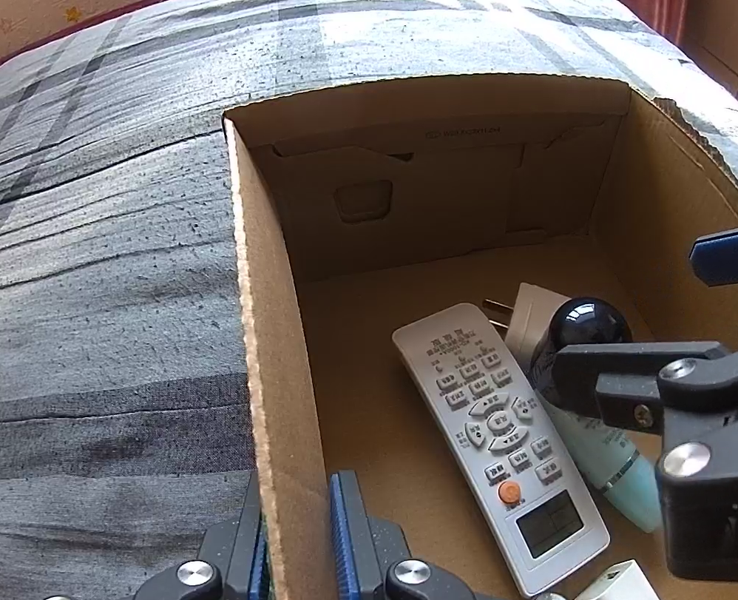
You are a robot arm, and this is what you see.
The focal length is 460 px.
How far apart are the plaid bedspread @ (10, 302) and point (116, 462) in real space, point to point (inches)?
7.1
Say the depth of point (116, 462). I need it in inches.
7.5
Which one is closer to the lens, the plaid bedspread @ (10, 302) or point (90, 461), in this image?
point (90, 461)
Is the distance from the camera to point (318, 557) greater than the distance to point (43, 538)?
No
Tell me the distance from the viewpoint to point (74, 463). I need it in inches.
7.4
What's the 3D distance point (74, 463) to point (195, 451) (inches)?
2.8
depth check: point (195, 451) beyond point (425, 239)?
No
